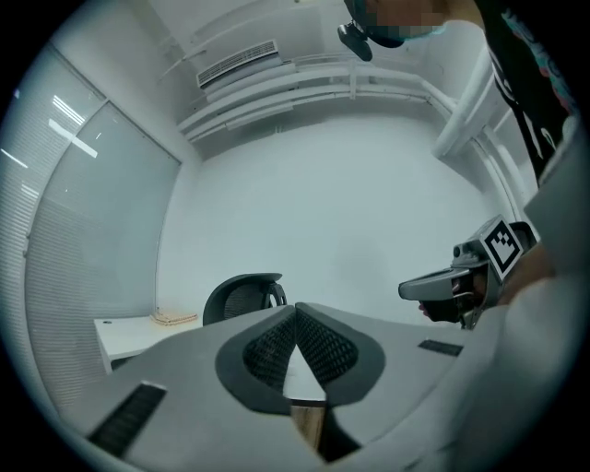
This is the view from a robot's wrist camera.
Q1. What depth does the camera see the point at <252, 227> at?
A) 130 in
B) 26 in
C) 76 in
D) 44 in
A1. D

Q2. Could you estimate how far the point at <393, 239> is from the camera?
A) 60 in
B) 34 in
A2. B

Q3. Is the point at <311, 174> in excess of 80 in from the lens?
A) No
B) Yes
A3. A

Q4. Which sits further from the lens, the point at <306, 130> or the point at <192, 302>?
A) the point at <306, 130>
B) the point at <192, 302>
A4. A

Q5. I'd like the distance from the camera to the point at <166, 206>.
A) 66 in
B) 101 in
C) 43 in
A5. C

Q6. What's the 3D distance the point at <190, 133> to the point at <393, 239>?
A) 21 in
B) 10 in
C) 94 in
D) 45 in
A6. C

